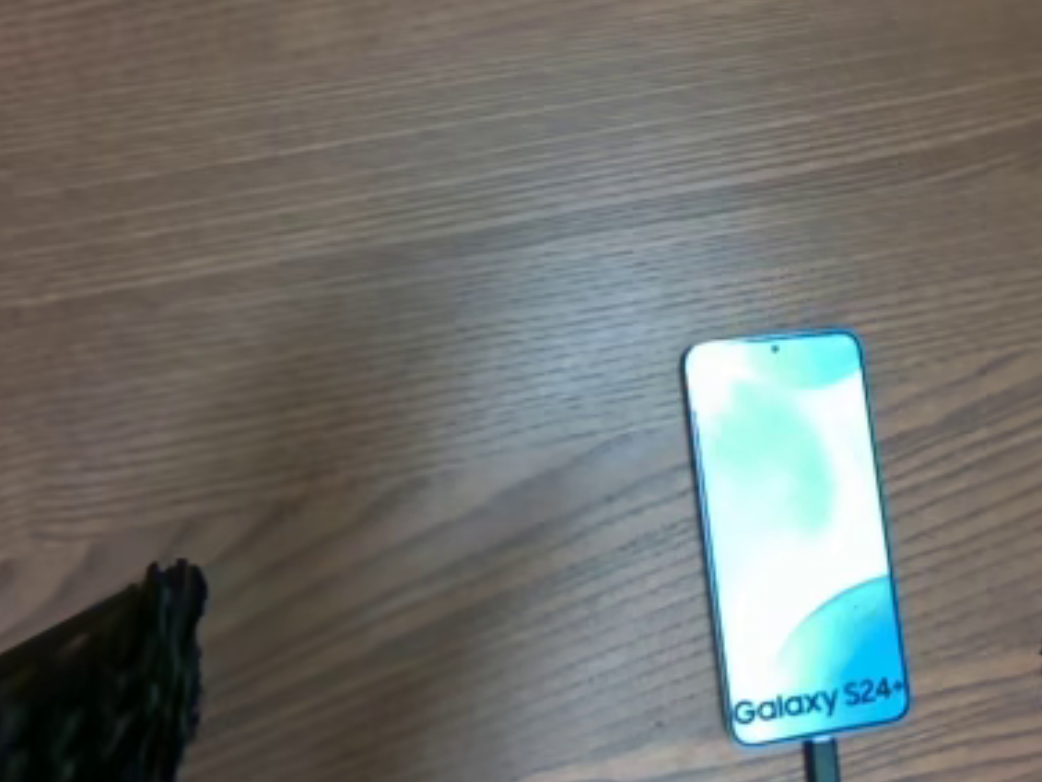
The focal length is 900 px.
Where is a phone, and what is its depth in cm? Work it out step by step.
Location: (808, 625)
Endpoints: (769, 339), (821, 733)
Span in pixels = √((821 − 769)² + (733 − 339)²) = 397 px
Actual span ≈ 15.6 cm
Depth = focal length × actual span ÷ span in pixels = 900 × 15.6 ÷ 397 = 35.4 cm
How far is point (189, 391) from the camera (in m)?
0.34
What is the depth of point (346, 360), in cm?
34.7
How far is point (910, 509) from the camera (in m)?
0.38
